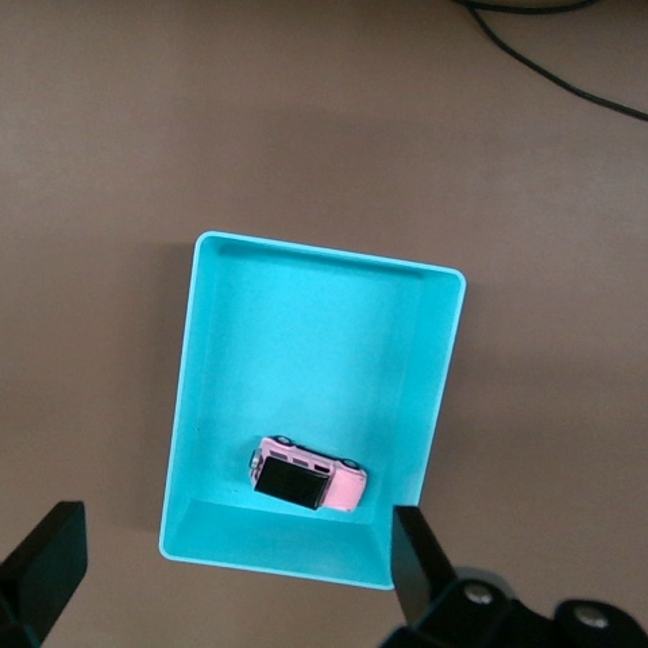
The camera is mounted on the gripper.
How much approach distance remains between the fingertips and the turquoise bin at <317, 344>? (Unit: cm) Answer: 40.0
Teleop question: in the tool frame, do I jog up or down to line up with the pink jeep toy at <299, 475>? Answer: down
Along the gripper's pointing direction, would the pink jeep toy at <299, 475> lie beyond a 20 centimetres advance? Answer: yep
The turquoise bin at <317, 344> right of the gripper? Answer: yep
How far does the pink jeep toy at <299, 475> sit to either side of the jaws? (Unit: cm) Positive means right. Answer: 3.7
